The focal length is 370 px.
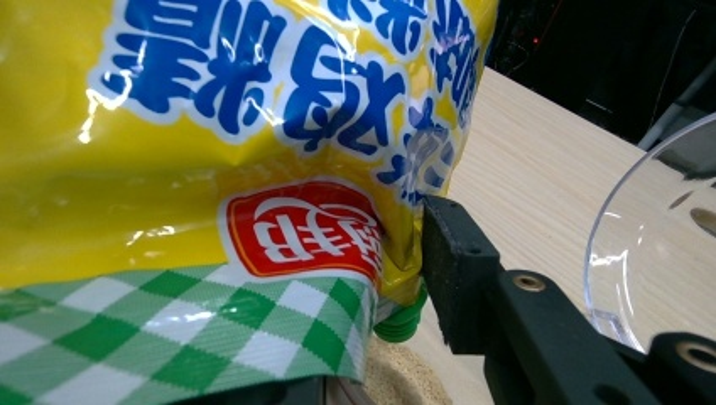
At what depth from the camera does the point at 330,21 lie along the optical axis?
0.073m

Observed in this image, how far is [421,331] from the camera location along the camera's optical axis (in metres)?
0.220

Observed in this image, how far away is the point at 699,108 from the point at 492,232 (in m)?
1.481

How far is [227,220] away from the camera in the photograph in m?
0.072

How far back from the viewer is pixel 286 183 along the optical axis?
0.077m

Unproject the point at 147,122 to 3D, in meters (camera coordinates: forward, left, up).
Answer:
(0.061, 0.035, 0.013)

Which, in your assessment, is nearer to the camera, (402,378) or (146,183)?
(146,183)

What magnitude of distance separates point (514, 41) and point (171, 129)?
6.624 feet

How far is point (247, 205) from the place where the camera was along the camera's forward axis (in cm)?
7.4

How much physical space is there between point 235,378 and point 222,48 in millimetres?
55

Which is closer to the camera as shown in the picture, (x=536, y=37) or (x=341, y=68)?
(x=341, y=68)

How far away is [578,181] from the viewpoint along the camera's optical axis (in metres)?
0.373

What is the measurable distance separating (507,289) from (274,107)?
2.24 inches

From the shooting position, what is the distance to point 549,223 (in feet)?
1.037

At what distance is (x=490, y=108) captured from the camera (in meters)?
0.457

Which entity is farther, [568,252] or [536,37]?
[536,37]

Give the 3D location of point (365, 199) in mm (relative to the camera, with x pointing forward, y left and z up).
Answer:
(87, -2, 0)
